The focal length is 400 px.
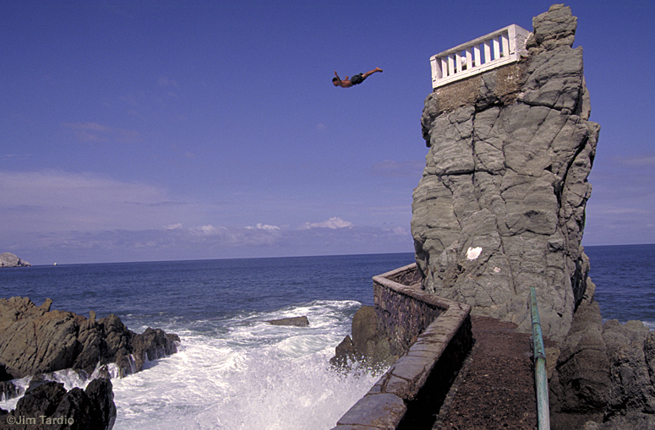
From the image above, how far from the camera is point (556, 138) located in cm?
970

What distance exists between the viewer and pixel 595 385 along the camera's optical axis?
4.20 metres

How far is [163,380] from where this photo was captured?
1379 cm

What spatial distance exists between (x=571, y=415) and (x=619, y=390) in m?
1.98

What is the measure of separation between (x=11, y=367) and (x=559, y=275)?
15663 millimetres

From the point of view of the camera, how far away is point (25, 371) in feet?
41.3

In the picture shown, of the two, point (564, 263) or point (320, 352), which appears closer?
point (564, 263)

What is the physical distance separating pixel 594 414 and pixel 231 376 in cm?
1213

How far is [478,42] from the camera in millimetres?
10914

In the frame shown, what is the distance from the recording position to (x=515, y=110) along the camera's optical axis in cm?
1038

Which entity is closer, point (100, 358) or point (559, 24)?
point (559, 24)

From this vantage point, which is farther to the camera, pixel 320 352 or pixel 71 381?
pixel 320 352

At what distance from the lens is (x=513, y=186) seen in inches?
391

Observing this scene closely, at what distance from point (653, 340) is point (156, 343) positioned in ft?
55.2

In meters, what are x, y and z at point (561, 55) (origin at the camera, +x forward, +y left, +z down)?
(9.72, -5.65, -3.86)

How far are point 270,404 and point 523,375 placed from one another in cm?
697

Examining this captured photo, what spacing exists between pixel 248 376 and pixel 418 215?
8019 millimetres

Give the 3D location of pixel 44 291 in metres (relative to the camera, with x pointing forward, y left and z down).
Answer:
(54.00, 37.98, 10.20)

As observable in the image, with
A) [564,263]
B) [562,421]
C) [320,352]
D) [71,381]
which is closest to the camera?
[562,421]

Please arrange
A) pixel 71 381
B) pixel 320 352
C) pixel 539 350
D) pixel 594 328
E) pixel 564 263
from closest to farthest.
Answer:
pixel 539 350, pixel 594 328, pixel 564 263, pixel 71 381, pixel 320 352

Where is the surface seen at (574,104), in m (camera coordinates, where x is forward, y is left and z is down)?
(9.62, -5.90, -2.65)

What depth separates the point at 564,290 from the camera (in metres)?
8.58

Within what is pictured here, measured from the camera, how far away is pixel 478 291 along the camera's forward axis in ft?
30.6
